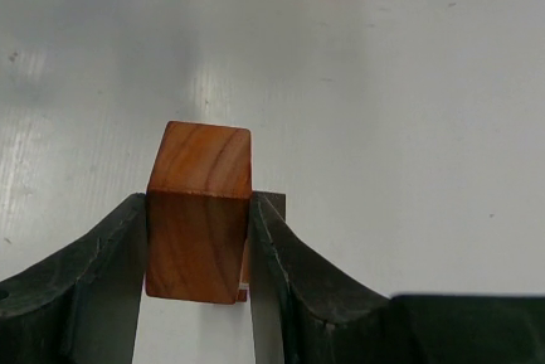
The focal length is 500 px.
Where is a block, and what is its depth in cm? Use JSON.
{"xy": [198, 224], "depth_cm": 14.3}
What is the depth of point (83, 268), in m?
0.089
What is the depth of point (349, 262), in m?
0.440
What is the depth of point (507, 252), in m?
0.471
